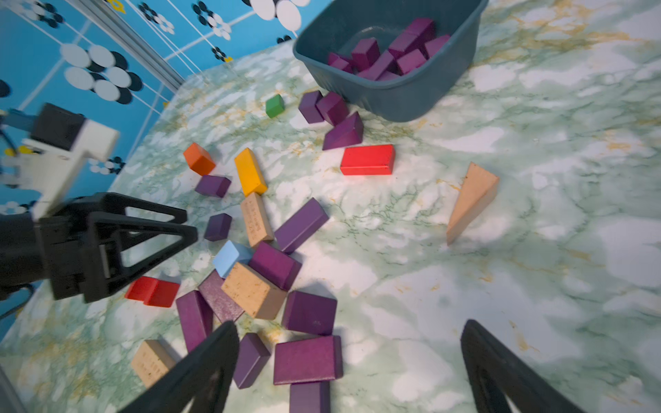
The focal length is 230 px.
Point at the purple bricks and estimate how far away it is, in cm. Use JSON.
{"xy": [308, 312], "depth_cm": 20.2}
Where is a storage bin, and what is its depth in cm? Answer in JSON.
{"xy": [405, 96], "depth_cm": 24.0}
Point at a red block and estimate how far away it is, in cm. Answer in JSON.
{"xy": [367, 160], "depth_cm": 25.8}
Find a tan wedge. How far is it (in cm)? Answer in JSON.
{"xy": [471, 199], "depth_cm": 18.2}
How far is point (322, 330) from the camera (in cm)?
20.1
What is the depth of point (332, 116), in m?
0.315
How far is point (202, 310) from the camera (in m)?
0.249
